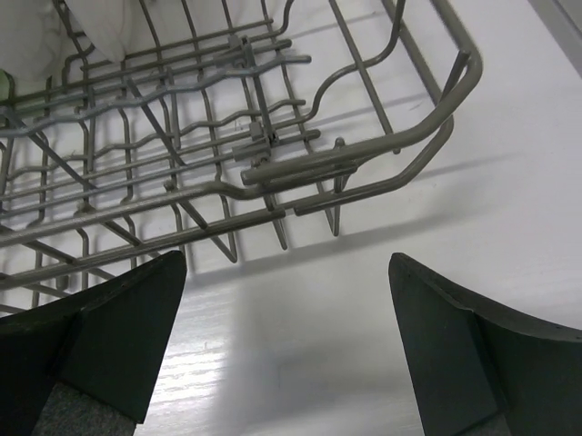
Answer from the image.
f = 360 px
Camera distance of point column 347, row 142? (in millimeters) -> 232 millimeters
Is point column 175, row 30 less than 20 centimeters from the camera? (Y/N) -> N
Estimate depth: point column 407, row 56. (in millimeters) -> 258 millimeters
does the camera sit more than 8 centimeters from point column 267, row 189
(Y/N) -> Y
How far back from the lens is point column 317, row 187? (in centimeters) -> 21.5 centimeters
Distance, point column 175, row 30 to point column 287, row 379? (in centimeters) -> 27.0 centimeters
